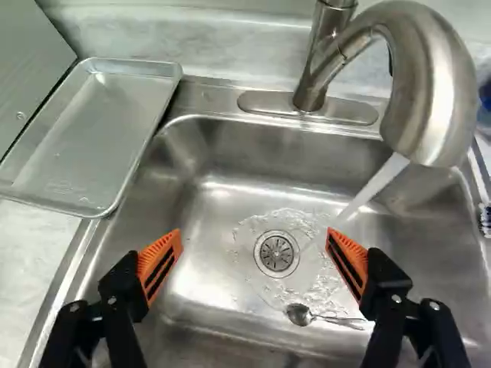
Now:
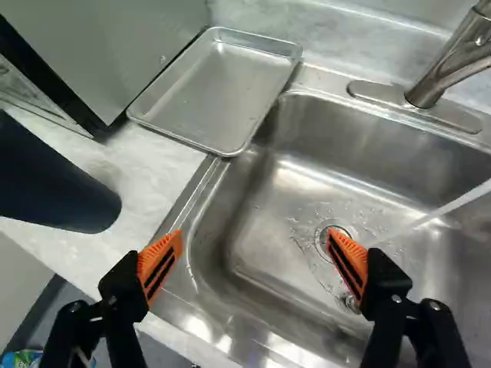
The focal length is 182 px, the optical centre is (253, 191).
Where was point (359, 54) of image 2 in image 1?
[243, 62]
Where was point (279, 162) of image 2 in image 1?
[203, 184]
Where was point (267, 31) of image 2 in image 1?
[143, 53]
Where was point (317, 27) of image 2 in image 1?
[191, 41]
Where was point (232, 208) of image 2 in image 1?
hidden
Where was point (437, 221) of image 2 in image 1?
[365, 210]
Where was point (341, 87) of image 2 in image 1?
[232, 102]
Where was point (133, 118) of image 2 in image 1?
out of view
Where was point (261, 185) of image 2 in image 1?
[189, 214]
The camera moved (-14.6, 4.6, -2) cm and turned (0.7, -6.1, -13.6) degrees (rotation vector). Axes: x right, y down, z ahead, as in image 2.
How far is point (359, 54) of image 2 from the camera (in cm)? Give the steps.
In image 1: (243, 62)
Lens distortion: small
Corrected for the turn = (243, 62) rotated by (-0.7, 6.1, 13.6) degrees = (293, 68)
Shift in x = 293 - 359 = -66 px
Pixels from centre = 293 - 253 = 40 px
Depth = (focal length * move right - pixels from centre * move ahead) / shift = (182 * (-14.6) - 40 * (-2)) / (-66) = (-2657.2 - (-80)) / (-66) = -2577.2 / (-66) = 39.0 cm
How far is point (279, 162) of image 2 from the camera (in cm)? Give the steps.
In image 1: (203, 184)
Lens distortion: small
Corrected for the turn = (203, 184) rotated by (-0.7, 6.1, 13.6) degrees = (226, 177)
Shift in x = 226 - 279 = -53 px
Pixels from centre = 226 - 253 = -27 px
Depth = (focal length * move right - pixels from centre * move ahead) / shift = (182 * (-14.6) - (-27) * (-2)) / (-53) = (-2657.2 - 54) / (-53) = -2711.2 / (-53) = 51.2 cm
